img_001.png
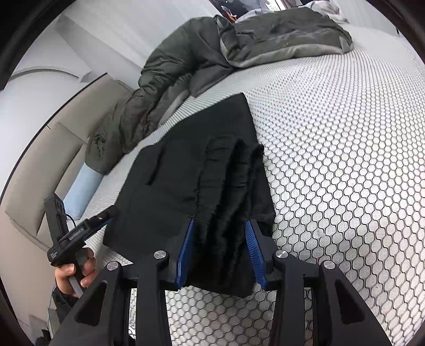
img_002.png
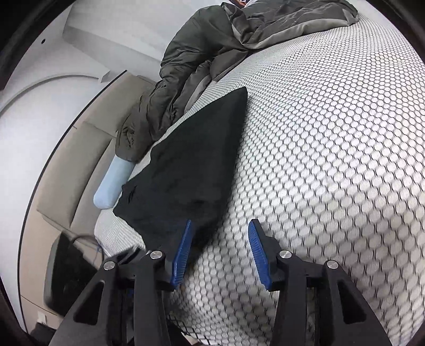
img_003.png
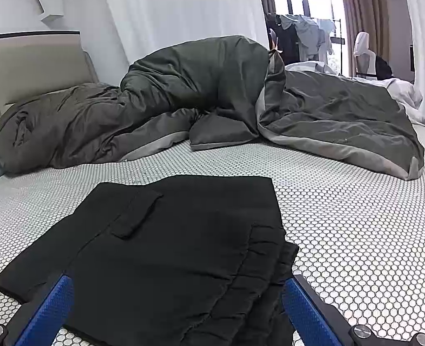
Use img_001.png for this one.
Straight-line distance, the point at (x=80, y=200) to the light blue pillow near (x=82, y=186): 10 centimetres.
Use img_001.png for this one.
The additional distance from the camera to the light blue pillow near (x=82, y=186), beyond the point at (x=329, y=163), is 66 centimetres.
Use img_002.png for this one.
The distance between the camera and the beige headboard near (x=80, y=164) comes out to 114 centimetres.
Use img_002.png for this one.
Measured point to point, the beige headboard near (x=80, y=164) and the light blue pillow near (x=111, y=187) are 67 centimetres apart.
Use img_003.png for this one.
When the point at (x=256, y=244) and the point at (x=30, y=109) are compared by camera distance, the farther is the point at (x=30, y=109).
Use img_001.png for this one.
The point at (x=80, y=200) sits 75 centimetres from the camera.
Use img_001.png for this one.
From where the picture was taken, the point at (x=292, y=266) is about 6 centimetres away.
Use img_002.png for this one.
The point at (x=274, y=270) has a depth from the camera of 7 centimetres.
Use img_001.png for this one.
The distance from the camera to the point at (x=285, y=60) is 38 centimetres.
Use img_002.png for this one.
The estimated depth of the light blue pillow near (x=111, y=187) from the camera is 94 centimetres.
